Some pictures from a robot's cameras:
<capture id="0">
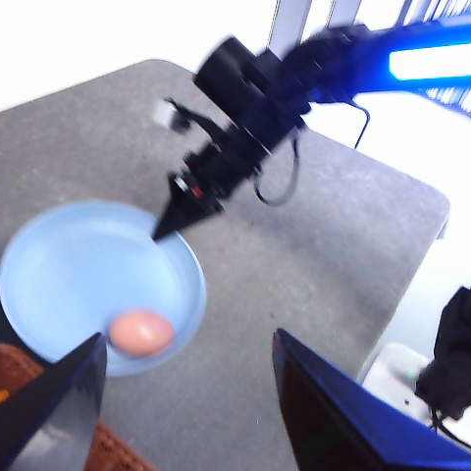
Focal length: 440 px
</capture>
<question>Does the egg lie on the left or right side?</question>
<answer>Left.</answer>
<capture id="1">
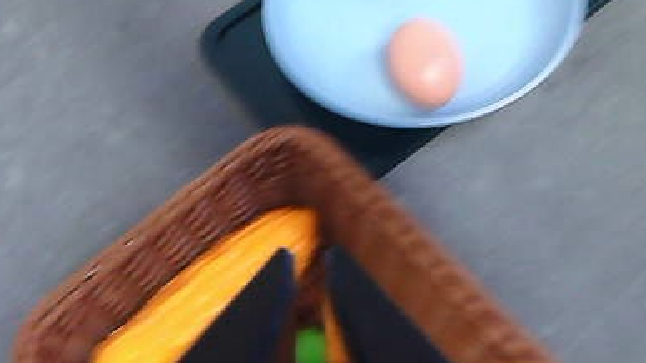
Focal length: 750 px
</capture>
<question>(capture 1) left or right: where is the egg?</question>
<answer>Right.</answer>
